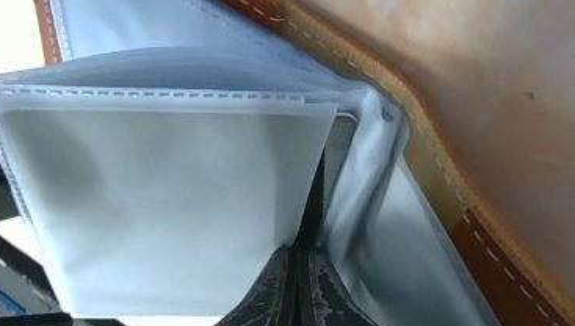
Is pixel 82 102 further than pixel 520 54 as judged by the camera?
Yes

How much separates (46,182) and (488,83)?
0.249 ft

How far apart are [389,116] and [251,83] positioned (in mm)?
23

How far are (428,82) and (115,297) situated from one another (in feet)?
0.297

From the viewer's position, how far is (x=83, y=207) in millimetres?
128

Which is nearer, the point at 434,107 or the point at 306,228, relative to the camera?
the point at 434,107

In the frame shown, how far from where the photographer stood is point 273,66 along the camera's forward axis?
0.357ft

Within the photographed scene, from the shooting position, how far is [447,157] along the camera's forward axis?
0.319 ft

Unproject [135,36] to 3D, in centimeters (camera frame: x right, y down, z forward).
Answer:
(-2.8, -2.3, 12.5)

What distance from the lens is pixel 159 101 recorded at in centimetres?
10.9

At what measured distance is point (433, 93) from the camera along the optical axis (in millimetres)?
101

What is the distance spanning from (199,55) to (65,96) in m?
0.022

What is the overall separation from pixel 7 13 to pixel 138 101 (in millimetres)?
84

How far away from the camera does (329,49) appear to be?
10.5 centimetres

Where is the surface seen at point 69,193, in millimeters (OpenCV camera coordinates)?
(-39, 5, 124)

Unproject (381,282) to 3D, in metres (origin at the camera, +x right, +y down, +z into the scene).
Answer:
(0.016, 0.021, 0.116)

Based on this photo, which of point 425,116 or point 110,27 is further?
point 110,27

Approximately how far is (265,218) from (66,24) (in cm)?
5.4

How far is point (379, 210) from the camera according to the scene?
112 millimetres

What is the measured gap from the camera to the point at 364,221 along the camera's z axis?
0.117 m

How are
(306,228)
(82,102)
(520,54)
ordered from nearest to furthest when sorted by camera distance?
(520,54)
(82,102)
(306,228)

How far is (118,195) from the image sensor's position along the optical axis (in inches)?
4.99

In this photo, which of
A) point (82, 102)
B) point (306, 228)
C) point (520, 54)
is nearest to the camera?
point (520, 54)
